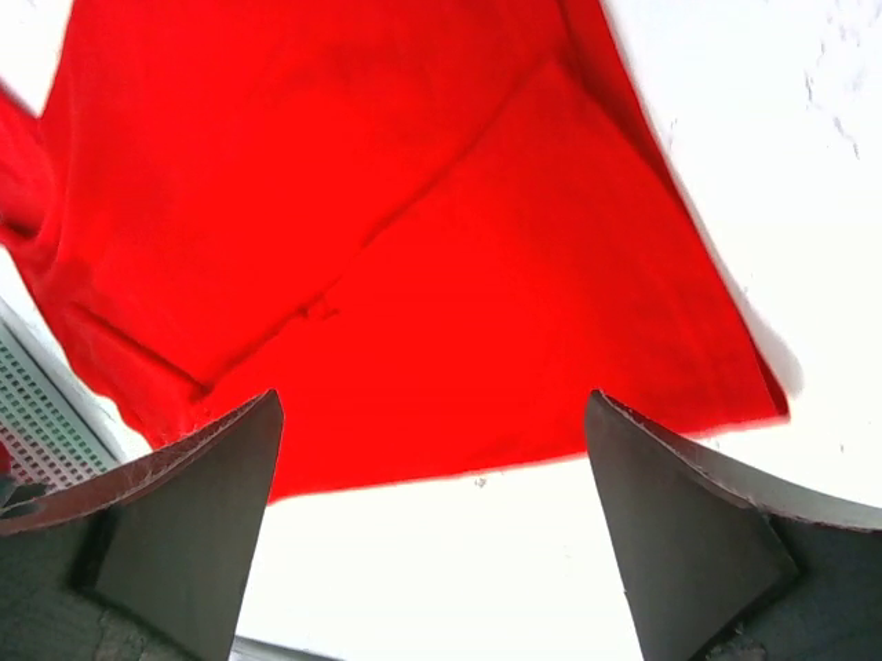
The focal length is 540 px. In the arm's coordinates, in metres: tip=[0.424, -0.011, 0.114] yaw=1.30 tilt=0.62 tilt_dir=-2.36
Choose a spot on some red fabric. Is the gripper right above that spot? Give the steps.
Red fabric: at (400, 214)
Spot straight below the gripper: (562, 267)
Offset right in the picture ≈ -0.080 m
Offset up in the picture ≈ 0.008 m
Picture right, in the arm's axes = (cos(yaw), sin(yaw)) = (cos(1.30), sin(1.30)) = (0.267, 0.964)
Picture up, in the arm's axes = (-sin(yaw), cos(yaw)) = (-0.964, 0.267)
Move = offset right × picture right + offset up × picture up = -0.080 × (0.267, 0.964) + 0.008 × (-0.964, 0.267) = (-0.029, -0.075) m
Goal = tip + move = (0.424, -0.011) + (-0.029, -0.075) = (0.395, -0.086) m
Length of the move = √((-0.029)² + (-0.075)²) = 0.080 m
Lined up (within 0.02 m)? 0.080 ≥ 0.02, so no
